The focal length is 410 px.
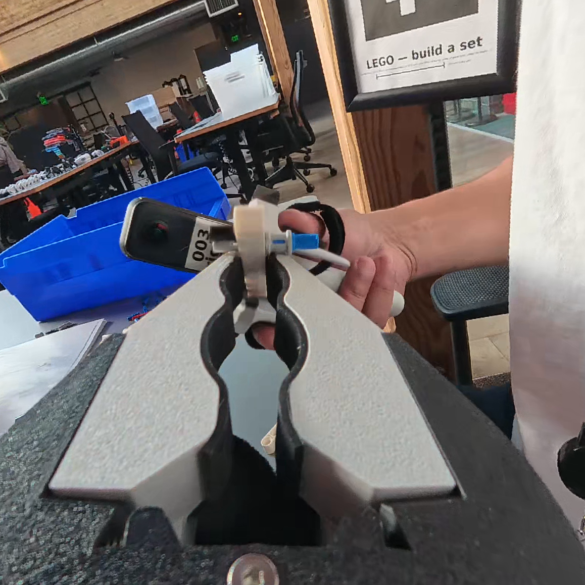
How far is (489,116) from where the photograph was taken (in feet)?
11.904

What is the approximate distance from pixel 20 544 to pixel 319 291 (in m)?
0.083

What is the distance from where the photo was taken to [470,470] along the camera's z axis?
69 mm

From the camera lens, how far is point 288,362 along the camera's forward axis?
4.34 inches

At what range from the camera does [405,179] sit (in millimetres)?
847

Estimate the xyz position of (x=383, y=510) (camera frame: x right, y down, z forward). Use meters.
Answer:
(0.013, 0.033, 0.063)

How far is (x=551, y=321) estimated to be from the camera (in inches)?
8.02

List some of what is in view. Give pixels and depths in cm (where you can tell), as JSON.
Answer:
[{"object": "blue plastic bin", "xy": [111, 259]}, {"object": "wooden post", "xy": [384, 149], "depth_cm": 81.8}]

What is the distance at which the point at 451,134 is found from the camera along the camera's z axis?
3.552m

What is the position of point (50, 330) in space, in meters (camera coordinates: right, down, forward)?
(-0.317, 0.051, 0.502)

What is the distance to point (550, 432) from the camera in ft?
0.716

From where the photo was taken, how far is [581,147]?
168 mm

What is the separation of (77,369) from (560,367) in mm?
212
